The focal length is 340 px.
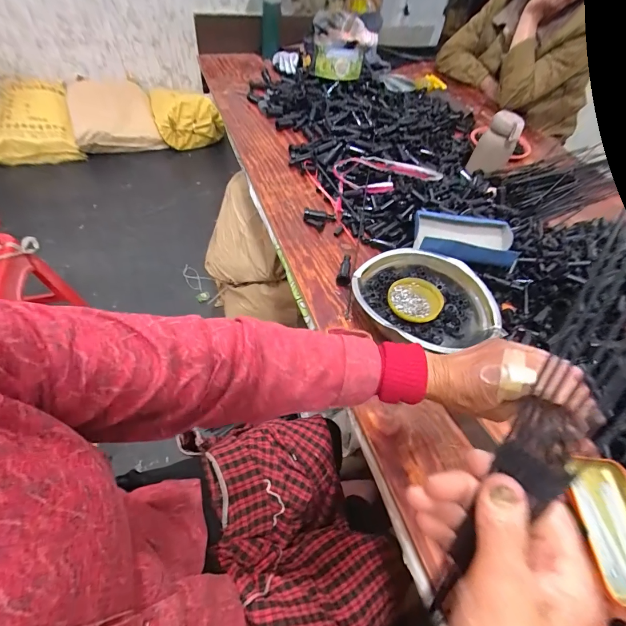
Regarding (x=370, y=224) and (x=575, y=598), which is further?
(x=370, y=224)

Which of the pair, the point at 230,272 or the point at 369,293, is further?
the point at 230,272

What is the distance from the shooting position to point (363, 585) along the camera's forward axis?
1.683 feet

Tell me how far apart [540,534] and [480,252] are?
1.586 ft

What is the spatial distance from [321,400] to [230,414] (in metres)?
0.090

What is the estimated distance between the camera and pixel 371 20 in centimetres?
155.1

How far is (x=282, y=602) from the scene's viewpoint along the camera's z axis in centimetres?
44.6

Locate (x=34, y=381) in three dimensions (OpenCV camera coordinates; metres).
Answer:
(-0.161, 0.039, 0.196)

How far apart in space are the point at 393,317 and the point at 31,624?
47.6cm

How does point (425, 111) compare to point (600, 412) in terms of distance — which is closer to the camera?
point (600, 412)

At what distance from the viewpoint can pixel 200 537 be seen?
427 mm

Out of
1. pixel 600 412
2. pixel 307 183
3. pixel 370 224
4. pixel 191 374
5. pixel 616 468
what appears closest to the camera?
pixel 191 374

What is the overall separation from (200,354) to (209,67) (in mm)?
1372

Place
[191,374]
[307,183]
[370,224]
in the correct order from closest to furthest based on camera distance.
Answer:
1. [191,374]
2. [370,224]
3. [307,183]

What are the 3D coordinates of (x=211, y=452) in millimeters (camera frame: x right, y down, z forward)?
(-171, 235, 572)

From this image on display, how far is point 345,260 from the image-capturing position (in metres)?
0.623

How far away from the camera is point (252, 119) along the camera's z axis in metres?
0.953

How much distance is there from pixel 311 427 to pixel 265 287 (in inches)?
21.60

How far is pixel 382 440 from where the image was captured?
43.7cm

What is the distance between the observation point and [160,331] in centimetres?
27.1

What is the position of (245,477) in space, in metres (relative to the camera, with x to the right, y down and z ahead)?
(-0.108, 0.262, 0.543)

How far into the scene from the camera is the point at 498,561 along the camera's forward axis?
173 mm

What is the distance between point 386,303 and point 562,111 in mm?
1457
